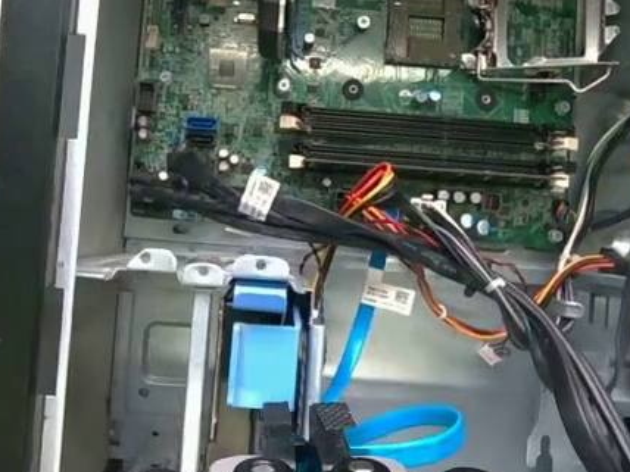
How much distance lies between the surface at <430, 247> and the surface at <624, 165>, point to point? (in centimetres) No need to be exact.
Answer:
15 cm
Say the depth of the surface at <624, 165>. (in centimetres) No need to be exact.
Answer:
35 cm
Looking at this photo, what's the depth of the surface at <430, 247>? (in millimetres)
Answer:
279 mm
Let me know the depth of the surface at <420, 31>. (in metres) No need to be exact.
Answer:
0.33 m
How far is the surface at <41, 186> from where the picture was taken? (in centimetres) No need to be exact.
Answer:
16 cm
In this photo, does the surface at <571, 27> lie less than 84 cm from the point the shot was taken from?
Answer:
yes
